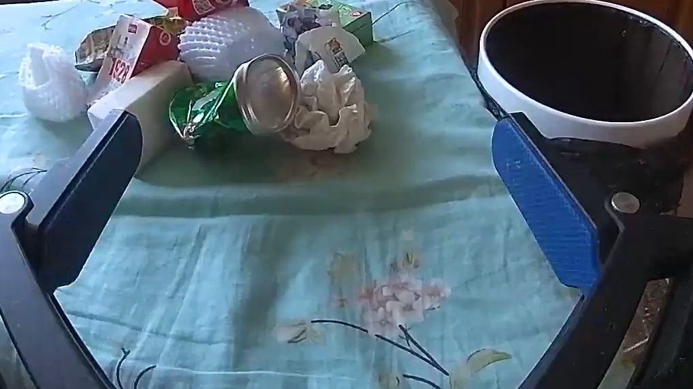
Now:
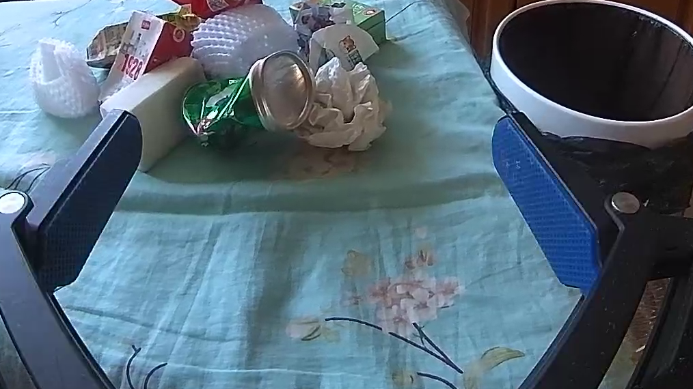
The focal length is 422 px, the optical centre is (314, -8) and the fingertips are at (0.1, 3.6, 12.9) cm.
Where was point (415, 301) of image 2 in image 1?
[401, 303]
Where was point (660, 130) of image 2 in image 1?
[649, 130]
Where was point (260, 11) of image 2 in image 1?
[246, 13]
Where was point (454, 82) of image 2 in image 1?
[441, 84]
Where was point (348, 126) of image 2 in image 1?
[333, 129]
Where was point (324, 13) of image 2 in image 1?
[310, 15]
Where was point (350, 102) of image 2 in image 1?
[335, 105]
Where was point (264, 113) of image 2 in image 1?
[249, 116]
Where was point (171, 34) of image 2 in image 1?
[158, 38]
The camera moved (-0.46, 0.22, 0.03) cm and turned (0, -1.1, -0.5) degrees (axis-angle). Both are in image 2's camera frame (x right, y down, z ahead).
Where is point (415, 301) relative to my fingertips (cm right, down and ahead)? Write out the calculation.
Match in image 1: (401, 303)
Lens distortion: too large to triangulate
Estimated depth ≈ 15.5 cm
Right of the camera ≈ 4.8 cm
Down from the camera ≈ 14.6 cm
Offset = (right, down, depth) − fingertips = (4.8, 14.6, 15.5) − (0.1, 3.6, 12.9) = (4.7, 11.0, 2.6) cm
If I closed now, would that point be between the fingertips? no
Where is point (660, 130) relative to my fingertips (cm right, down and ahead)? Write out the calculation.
Match in image 1: (649, 130)
Lens distortion: too large to triangulate
Estimated depth ≈ 18.9 cm
Right of the camera ≈ 22.0 cm
Down from the camera ≈ 8.8 cm
Offset = (right, down, depth) − fingertips = (22.0, 8.8, 18.9) − (0.1, 3.6, 12.9) = (21.9, 5.2, 6.0) cm
If I closed now, would that point be between the fingertips? no
